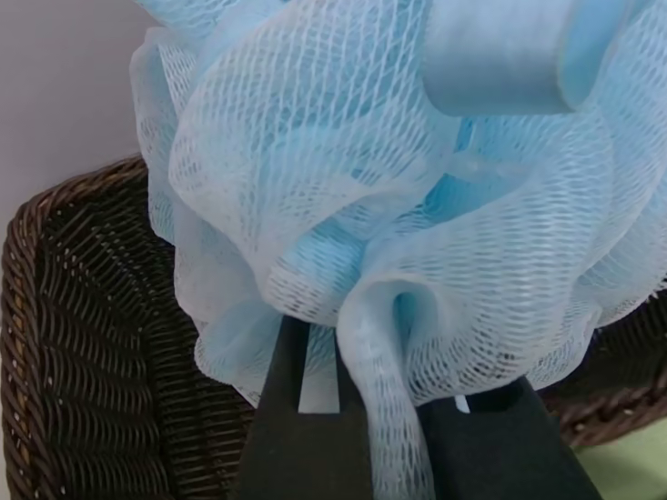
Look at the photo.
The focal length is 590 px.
The depth at the basket near [99, 430] is 10 inches.
The depth at the surface at [159, 321] is 14 inches.
The depth at the surface at [75, 224] is 12 inches.
The depth at the surface at [166, 245] is 13 inches.
The depth at the surface at [638, 315] is 11 inches.
